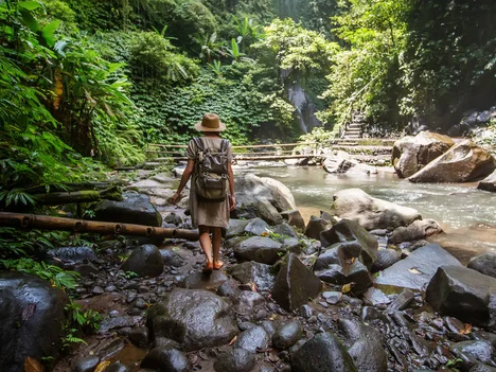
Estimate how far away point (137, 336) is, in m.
2.107
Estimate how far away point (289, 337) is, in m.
2.205
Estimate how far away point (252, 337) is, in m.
2.160
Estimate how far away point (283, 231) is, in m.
4.545
